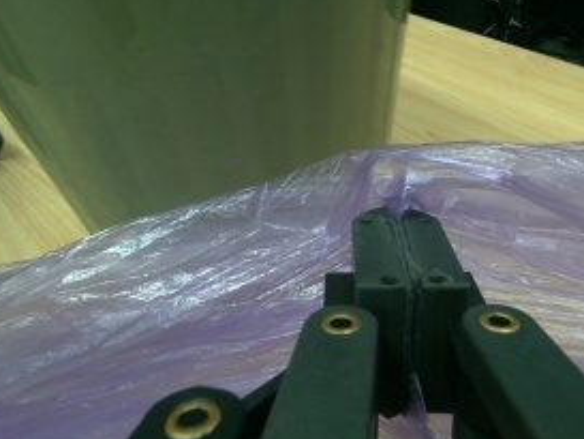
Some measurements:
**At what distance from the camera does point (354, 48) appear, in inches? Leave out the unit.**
6.7

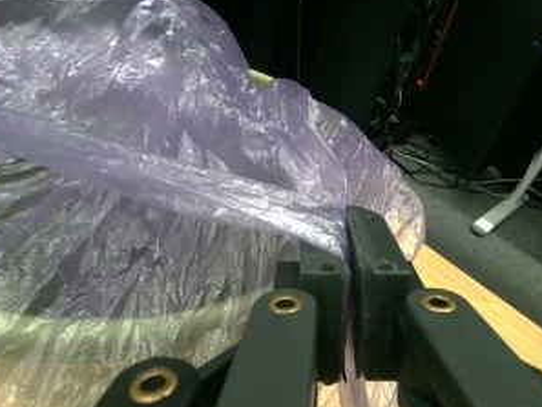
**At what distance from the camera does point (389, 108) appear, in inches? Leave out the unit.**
72.5

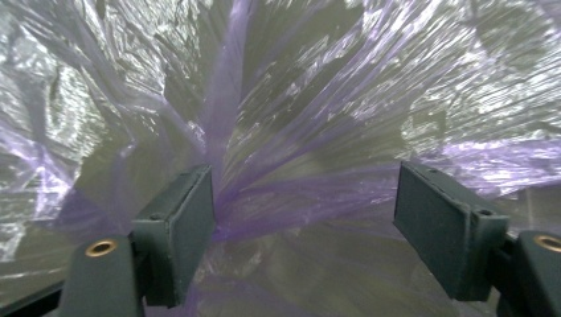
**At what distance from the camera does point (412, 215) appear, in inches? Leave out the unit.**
3.8

